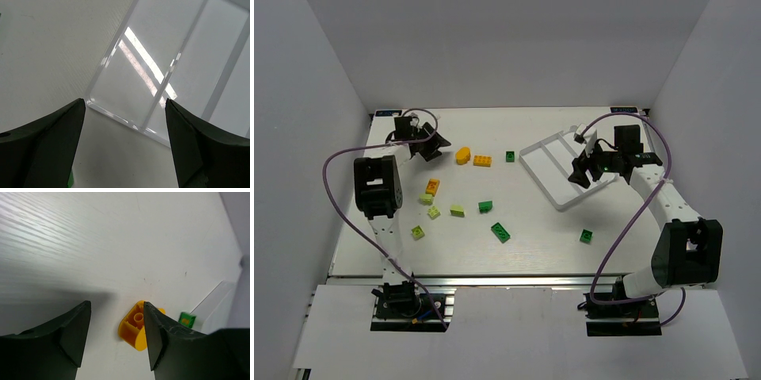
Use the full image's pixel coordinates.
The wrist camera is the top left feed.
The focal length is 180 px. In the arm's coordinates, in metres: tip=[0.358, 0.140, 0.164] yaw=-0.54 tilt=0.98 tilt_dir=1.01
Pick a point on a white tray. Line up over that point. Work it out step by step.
White tray: pixel (123, 117)
Spot straight below the gripper: (125, 102)
Error right in the image ≈ -0.002 m
Error up in the image ≈ -0.023 m
Image right, in the arm's axes = (cos(yaw), sin(yaw)) = (cos(-0.54), sin(-0.54)) = (0.858, -0.514)
Image up, in the arm's axes = (-sin(yaw), cos(yaw)) = (0.514, 0.858)
Move = error right × image right + error up × image up = -0.002 × (0.858, -0.514) + (-0.023) × (0.514, 0.858) = (-0.014, -0.019) m
Goal = tip + move = (0.358, 0.140) + (-0.014, -0.019) = (0.344, 0.121) m
Distance to move = √((-0.014)² + (-0.019)²) = 0.024 m
Lined up before moving (within 0.02 m)? 0.024 ≥ 0.02, so no
